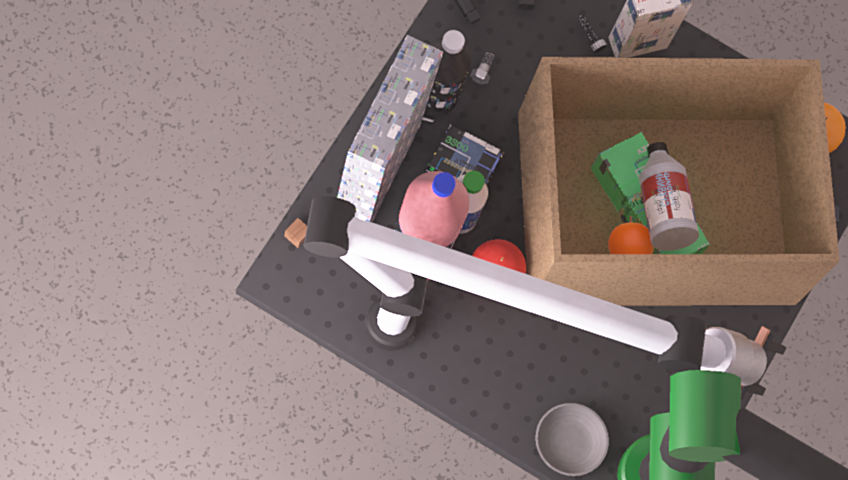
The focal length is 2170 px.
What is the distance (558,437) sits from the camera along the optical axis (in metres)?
3.10

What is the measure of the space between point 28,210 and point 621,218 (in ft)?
3.90

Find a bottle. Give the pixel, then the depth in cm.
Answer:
(434, 209), 290.7 cm

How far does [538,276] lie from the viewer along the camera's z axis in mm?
3079

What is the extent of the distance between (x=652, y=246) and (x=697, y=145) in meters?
0.23

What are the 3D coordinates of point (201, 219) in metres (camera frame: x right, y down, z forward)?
(-0.399, -0.037, 3.896)

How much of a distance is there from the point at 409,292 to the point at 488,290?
166 millimetres

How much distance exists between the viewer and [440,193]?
2.87m

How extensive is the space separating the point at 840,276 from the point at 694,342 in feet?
4.05

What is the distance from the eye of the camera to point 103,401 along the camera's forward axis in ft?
12.39

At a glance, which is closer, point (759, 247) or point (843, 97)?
point (759, 247)

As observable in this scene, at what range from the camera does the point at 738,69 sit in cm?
309.0

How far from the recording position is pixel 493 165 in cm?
319.4

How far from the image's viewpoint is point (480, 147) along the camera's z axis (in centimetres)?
320.0

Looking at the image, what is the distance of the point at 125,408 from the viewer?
148.68 inches

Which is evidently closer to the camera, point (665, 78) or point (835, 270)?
point (665, 78)

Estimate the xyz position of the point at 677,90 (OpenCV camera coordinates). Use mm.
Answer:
(369, -217, 3160)
